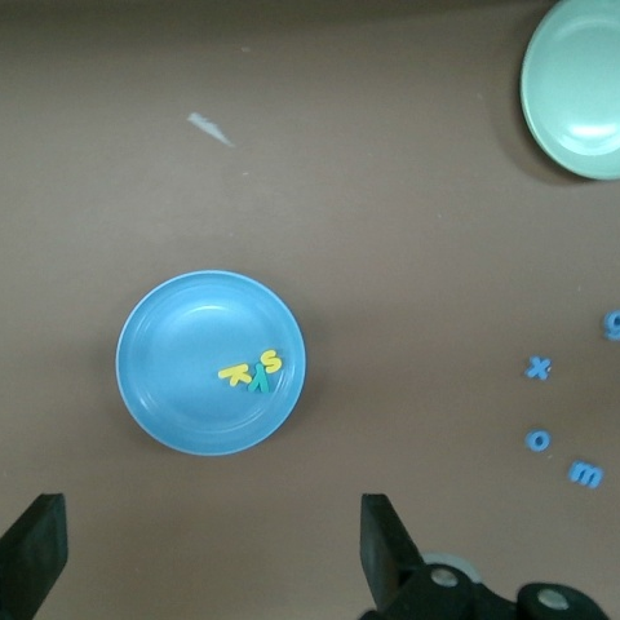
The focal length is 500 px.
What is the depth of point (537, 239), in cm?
56.9
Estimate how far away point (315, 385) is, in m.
0.563
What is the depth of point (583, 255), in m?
0.576
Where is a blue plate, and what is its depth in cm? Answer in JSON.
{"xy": [209, 349], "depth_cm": 54.3}
